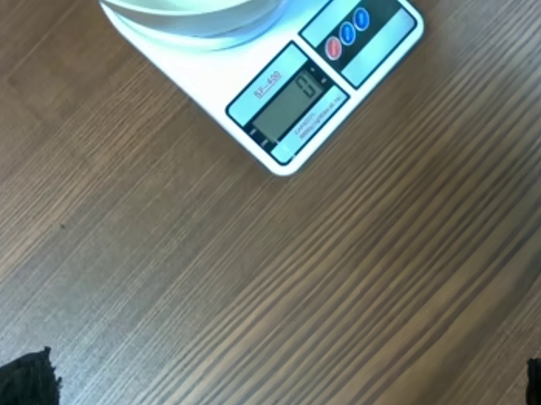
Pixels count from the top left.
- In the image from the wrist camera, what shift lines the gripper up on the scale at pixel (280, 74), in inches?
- left 0.5 in / up 0.1 in
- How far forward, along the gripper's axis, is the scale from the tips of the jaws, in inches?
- around 10.5 in
